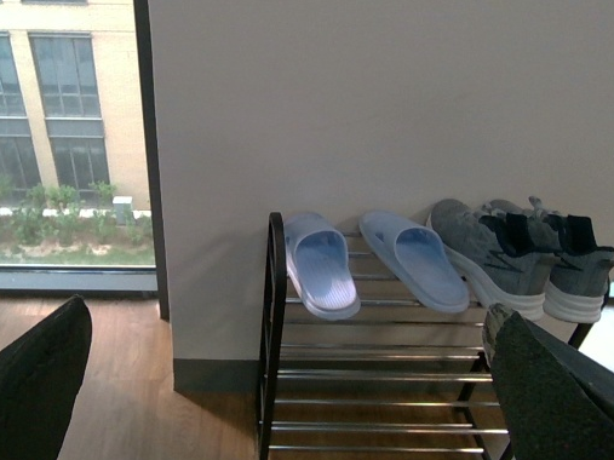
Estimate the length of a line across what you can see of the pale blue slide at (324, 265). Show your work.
Actual size: about 8.8 cm
Opposite edges: (288, 274), (347, 260)
Size in the image = sqrt((347 - 288)^2 + (274 - 260)^2) = 61 px
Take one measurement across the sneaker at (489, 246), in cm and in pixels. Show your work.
Actual size: about 11.4 cm
Opposite edges: (477, 298), (497, 217)
Size in the image = sqrt((497 - 477)^2 + (298 - 217)^2) = 83 px
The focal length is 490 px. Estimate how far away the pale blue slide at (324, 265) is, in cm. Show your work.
Depth = focal length * actual size / size in the image = 490 * 8.8 / 61 = 70.7 cm
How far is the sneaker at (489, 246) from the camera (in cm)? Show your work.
Depth = focal length * actual size / size in the image = 490 * 11.4 / 83 = 67.3 cm
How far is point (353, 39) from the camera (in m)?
0.625
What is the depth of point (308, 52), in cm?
63.5
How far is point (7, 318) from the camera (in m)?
1.455
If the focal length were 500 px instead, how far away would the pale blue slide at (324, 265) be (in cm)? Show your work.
Depth = focal length * actual size / size in the image = 500 * 8.8 / 61 = 72.1 cm
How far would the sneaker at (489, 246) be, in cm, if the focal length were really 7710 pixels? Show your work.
Depth = focal length * actual size / size in the image = 7710 * 11.4 / 83 = 1059.0 cm
